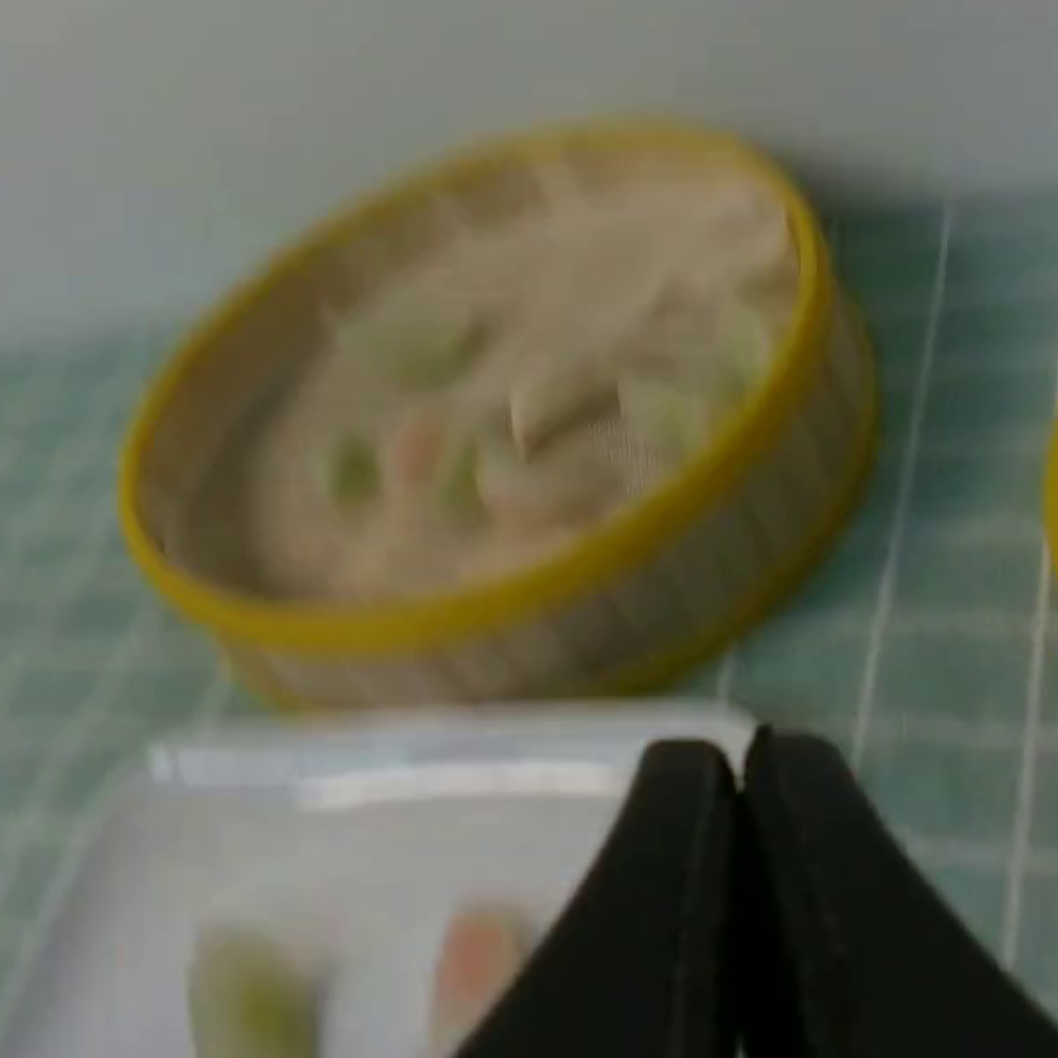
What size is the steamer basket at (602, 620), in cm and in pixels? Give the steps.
Physical size ≈ 22.9 cm
Edge pixels: (178, 608), (834, 280)
Apparent size = √((834 - 178)² + (608 - 280)²) = 733 px
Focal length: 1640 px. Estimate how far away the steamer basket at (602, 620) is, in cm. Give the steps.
Depth = focal length · physical size / apparent size = 1640 · 22.9 / 733 = 51.2 cm
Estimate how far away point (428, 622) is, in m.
0.47
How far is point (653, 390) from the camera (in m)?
0.54
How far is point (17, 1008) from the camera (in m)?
0.48
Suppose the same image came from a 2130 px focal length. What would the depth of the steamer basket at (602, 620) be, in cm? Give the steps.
Depth = focal length · physical size / apparent size = 2130 · 22.9 / 733 = 66.5 cm
